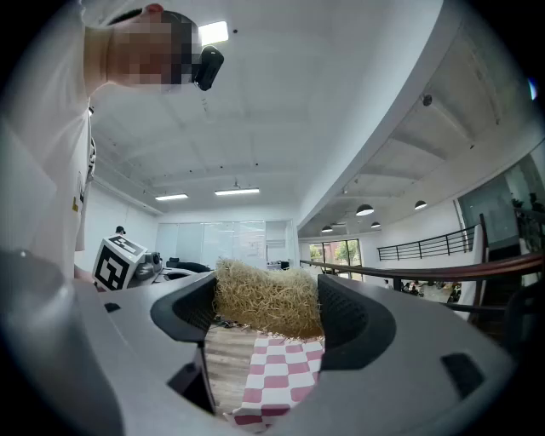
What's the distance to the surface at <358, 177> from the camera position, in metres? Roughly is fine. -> Looks like 3.85 m.
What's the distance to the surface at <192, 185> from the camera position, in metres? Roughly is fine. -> Looks like 4.02 m.
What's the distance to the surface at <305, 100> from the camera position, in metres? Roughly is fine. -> Looks like 1.93 m.
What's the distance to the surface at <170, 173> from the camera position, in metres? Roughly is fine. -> Looks like 3.52 m.
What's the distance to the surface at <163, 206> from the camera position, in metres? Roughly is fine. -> Looks like 4.41 m.
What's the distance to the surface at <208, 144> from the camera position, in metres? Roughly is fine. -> Looks like 2.78 m.
